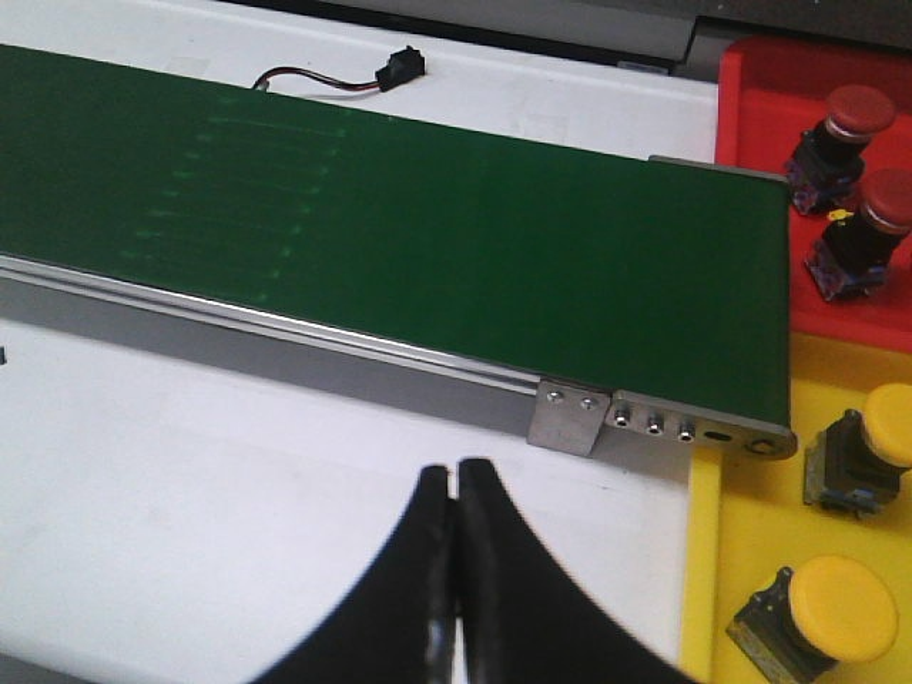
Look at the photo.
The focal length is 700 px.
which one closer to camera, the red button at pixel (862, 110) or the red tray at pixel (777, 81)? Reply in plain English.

Closer: the red button

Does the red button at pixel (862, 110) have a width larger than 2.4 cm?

Yes.

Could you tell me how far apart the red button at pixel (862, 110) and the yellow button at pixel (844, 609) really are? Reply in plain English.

It comes to 28.3 cm.

